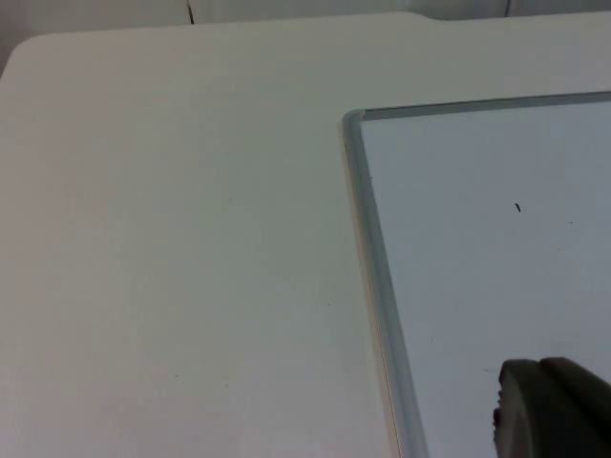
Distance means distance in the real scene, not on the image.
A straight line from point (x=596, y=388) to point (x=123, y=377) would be 36.9 centimeters long.
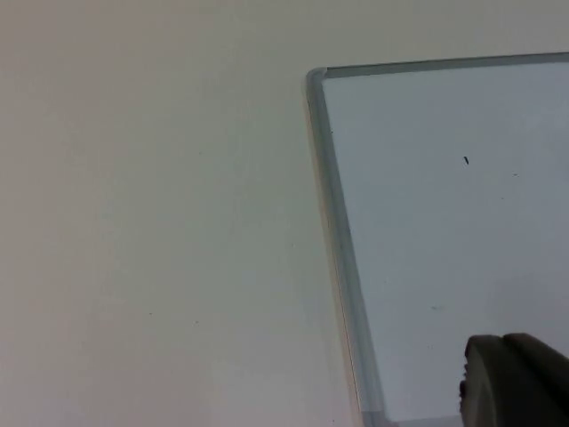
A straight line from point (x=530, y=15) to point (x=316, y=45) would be 27.2 centimeters long.
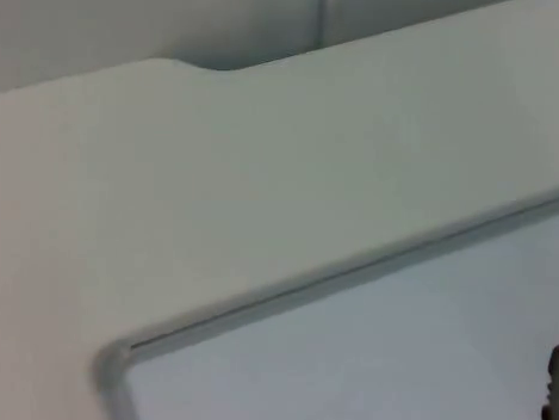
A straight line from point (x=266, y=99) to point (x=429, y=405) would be 23.7 centimeters long.
